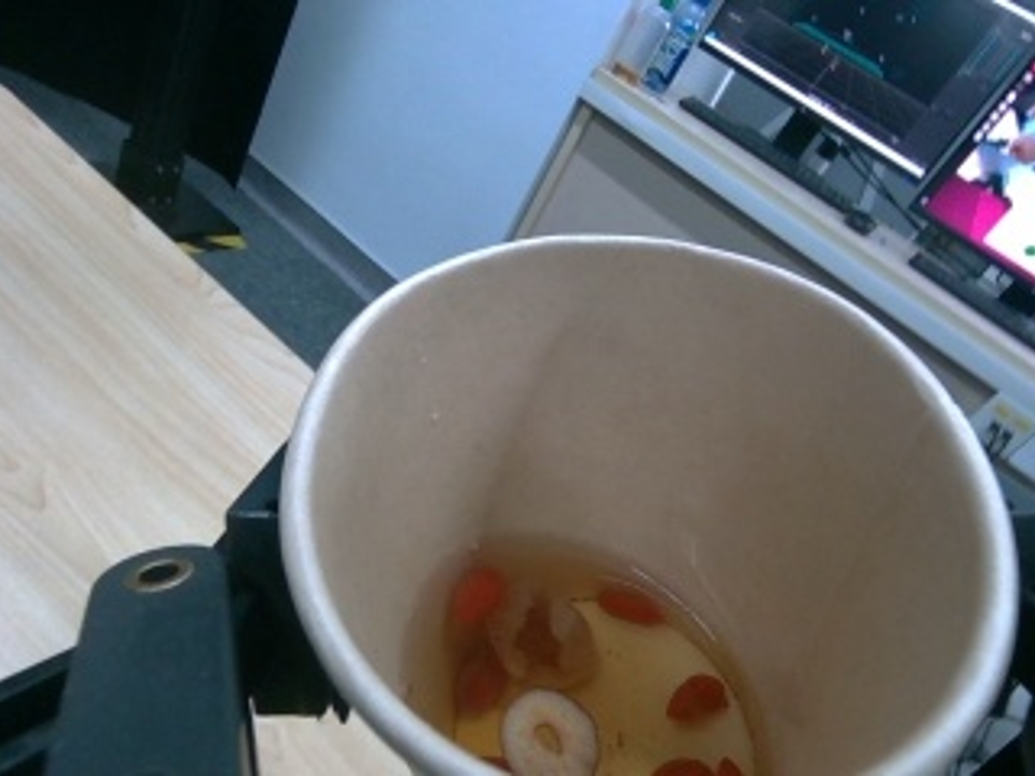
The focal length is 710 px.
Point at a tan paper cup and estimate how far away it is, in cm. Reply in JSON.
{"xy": [619, 396], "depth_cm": 11.5}
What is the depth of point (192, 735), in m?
0.048
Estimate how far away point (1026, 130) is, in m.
1.329
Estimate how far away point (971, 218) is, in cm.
140.1
